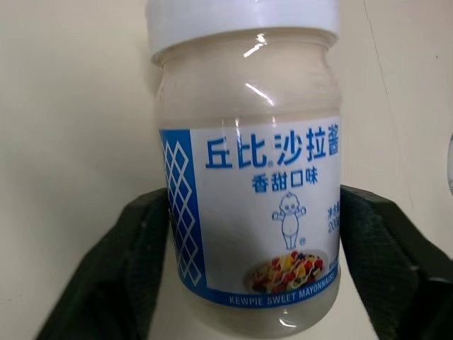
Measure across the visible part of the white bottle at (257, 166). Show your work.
Physical size ≈ 5.1 cm
Opposite edges: (165, 170), (340, 164)
Size in pixels = √((340 - 165)² + (170 - 164)²) = 175 px
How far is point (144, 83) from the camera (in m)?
0.10
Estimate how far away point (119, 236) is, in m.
0.07
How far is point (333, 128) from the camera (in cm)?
7.7
